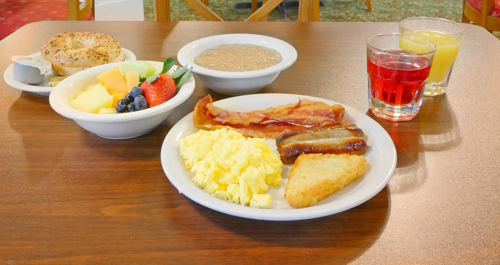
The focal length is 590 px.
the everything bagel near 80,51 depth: 82.2 cm
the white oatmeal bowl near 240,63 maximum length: 15.7 cm
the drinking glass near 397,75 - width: 7.5 cm
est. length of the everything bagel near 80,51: 11.0 cm
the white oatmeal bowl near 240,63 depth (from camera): 80.5 cm
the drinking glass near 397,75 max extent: 10.8 cm
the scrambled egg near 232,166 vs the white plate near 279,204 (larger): the white plate
